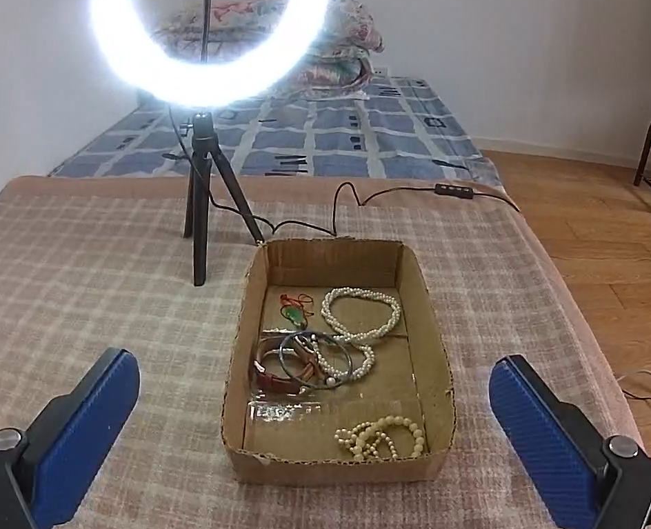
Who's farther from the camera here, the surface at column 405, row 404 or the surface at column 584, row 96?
surface at column 584, row 96

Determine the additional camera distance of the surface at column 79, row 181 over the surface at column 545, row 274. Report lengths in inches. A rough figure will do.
8

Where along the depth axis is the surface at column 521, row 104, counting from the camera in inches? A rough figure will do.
66

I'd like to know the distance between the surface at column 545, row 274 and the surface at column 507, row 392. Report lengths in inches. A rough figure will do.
19

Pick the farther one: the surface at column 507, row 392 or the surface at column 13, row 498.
surface at column 507, row 392

